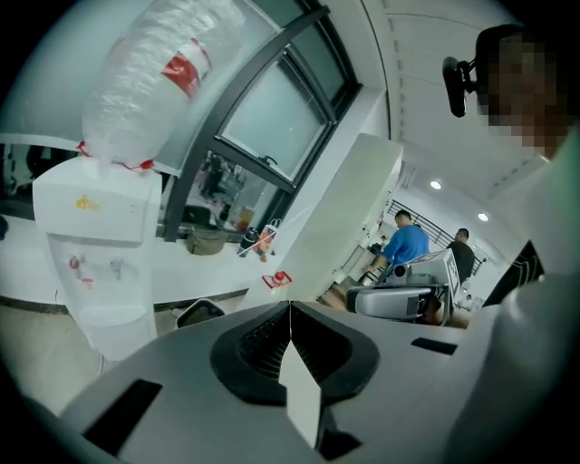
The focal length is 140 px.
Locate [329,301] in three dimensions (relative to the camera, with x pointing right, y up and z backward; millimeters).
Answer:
(545, -930, -1693)

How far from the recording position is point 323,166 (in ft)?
3.92

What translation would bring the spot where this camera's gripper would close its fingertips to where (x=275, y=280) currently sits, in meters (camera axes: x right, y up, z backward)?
(-0.098, -0.258, -0.745)

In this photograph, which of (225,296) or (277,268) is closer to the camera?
(225,296)

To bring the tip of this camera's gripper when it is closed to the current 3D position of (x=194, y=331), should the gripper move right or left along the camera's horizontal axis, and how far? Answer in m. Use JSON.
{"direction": "left", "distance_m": 0.055}

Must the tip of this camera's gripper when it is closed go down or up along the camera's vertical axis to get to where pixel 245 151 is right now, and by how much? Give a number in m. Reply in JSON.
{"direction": "up", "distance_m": 0.593}

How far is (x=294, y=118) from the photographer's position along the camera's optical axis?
3.055ft

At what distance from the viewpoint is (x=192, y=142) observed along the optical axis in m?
0.58

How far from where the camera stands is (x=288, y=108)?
0.84 metres

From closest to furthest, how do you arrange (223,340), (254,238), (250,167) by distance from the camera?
(223,340) < (250,167) < (254,238)

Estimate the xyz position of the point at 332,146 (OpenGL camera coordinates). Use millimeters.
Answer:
(416, 833, -1159)

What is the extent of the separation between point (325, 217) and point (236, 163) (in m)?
0.81

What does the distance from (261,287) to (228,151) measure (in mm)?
887

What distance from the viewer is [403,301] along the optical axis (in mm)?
95

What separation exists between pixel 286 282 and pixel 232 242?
63.3cm

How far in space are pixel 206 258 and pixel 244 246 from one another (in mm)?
302

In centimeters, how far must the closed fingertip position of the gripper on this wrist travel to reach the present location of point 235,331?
6.2

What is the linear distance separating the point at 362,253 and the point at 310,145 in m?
1.44

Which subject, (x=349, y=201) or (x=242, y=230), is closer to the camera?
(x=349, y=201)

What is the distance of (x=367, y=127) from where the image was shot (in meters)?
1.07

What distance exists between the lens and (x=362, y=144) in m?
1.00

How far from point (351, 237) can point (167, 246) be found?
4.201 feet

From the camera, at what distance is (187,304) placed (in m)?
0.76

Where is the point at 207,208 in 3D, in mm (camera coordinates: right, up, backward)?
(-698, 202, -1057)

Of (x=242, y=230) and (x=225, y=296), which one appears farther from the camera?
(x=242, y=230)

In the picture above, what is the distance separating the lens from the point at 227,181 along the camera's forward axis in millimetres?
1028

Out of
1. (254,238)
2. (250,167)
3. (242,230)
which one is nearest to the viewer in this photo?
(250,167)
